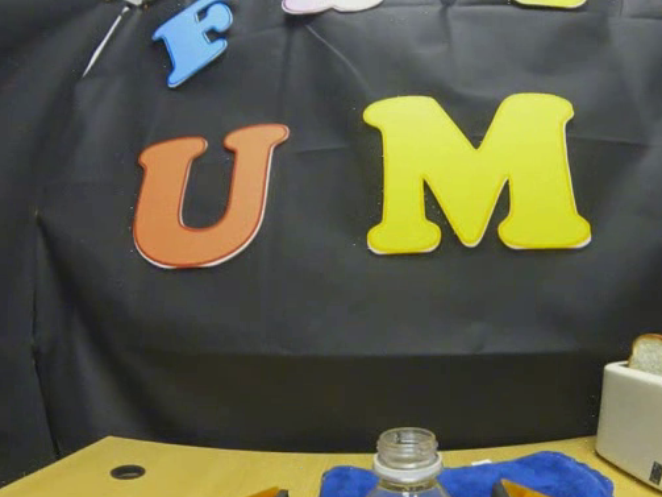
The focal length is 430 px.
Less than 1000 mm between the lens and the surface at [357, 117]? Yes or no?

yes

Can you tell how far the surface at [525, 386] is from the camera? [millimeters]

It's roughly 499 mm from the lens.

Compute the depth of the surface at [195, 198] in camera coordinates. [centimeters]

66.7 cm, roughly.

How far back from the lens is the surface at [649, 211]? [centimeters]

Approximately 49.7 cm.

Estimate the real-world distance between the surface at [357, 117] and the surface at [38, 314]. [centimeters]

Close to 70.4 cm.

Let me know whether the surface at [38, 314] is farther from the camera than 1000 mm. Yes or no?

no

